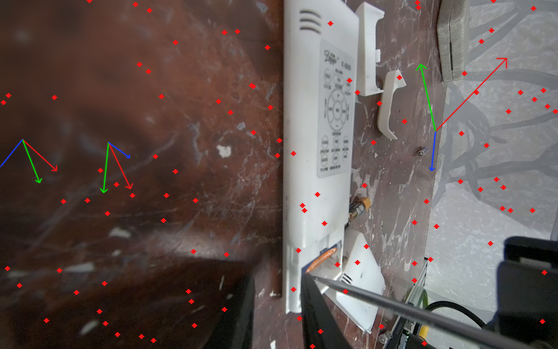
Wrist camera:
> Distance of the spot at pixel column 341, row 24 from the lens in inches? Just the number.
4.0
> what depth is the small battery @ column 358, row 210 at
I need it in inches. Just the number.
6.4
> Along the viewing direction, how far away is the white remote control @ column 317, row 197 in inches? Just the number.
4.0
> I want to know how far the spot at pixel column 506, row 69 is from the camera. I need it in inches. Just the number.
18.2
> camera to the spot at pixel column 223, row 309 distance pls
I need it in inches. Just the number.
3.5
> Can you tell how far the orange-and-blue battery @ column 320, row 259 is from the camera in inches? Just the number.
4.6
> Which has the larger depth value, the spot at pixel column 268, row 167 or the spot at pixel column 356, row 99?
spot at pixel column 356, row 99
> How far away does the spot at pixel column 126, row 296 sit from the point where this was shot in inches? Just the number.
2.4
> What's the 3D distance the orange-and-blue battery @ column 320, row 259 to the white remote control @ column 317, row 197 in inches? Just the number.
1.6
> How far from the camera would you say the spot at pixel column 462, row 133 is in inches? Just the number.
20.5
